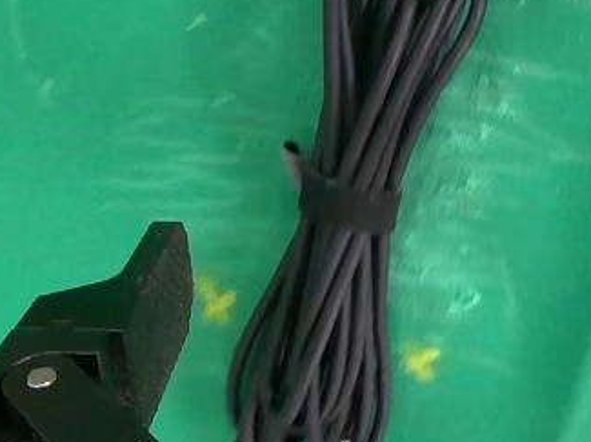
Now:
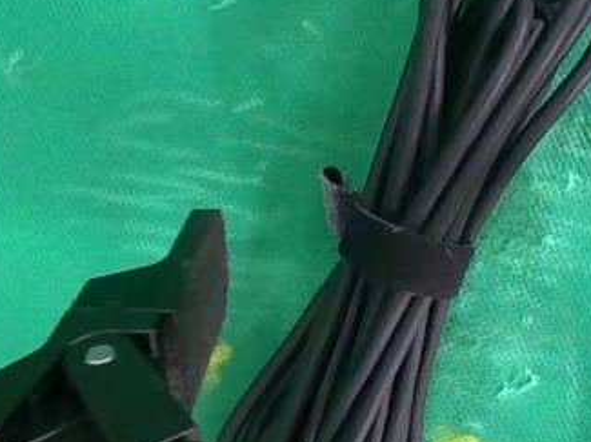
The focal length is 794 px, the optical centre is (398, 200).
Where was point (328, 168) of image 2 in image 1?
[287, 142]
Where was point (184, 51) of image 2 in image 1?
[170, 64]
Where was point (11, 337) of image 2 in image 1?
hidden
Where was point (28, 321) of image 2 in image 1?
hidden
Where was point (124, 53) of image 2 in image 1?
[126, 71]
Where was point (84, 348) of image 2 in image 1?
on the gripper
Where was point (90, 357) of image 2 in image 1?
on the gripper
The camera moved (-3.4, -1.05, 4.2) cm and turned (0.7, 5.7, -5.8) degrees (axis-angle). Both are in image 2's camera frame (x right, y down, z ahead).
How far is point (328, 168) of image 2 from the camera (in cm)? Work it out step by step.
Match in image 1: (287, 142)
Lens distortion: small
Without the rotation = (287, 142) rotated by (-0.7, -5.7, 5.8) degrees = (211, 136)
Shift in x = 211 − 328 = -117 px
Pixels from centre = 211 − 398 = -187 px
Depth = (focal length × move right − pixels from centre × move ahead) ÷ shift = (794 × (-3.4) − (-187) × 4.2) ÷ (-117) = (-2699.6 − (-785.4)) ÷ (-117) = -1914.2 ÷ (-117) = 16.4 cm
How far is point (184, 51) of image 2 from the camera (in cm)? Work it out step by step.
Match in image 1: (170, 64)
Lens distortion: small
Without the rotation = (170, 64) rotated by (-0.7, -5.7, 5.8) degrees = (98, 42)
Shift in x = 98 − 184 = -86 px
Pixels from centre = 98 − 398 = -300 px
Depth = (focal length × move right − pixels from centre × move ahead) ÷ shift = (794 × (-3.4) − (-300) × 4.2) ÷ (-86) = (-2699.6 − (-1260)) ÷ (-86) = -1439.6 ÷ (-86) = 16.7 cm
